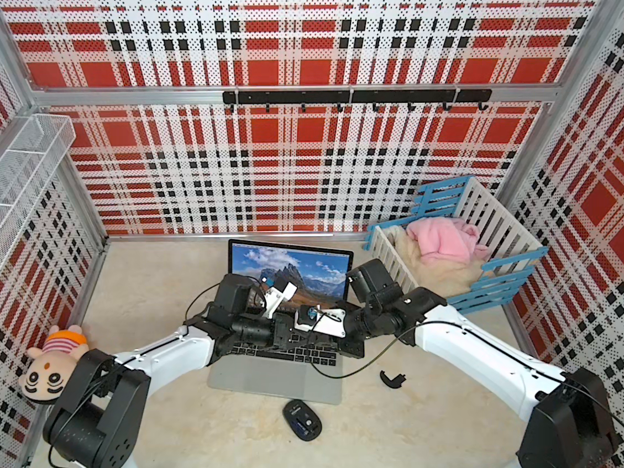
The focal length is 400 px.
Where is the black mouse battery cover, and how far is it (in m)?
(396, 382), 0.937 m
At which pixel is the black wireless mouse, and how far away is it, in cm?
(303, 420), 85.2 cm
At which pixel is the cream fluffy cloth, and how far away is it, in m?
(450, 279), 1.026 m
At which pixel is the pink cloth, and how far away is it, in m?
(454, 239), 1.026 m
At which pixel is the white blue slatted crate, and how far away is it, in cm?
(455, 240), 102.5 cm
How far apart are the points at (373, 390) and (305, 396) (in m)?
0.157
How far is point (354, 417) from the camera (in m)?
0.887
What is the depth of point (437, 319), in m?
0.570
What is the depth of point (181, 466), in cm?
82.8
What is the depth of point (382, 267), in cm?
66.8
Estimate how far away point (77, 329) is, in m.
0.976
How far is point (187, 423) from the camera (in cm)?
87.7
